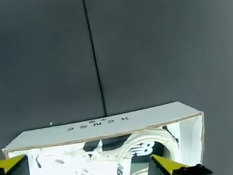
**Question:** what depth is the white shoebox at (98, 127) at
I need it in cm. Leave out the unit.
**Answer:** 29.4

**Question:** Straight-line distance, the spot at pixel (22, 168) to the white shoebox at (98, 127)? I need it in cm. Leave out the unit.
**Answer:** 21.2

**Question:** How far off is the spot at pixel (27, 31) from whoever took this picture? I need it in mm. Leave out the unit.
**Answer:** 317

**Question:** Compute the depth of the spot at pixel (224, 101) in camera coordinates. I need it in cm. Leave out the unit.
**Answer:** 38.4

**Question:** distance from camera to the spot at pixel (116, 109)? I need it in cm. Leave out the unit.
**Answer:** 35.5

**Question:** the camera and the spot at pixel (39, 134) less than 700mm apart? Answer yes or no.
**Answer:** yes

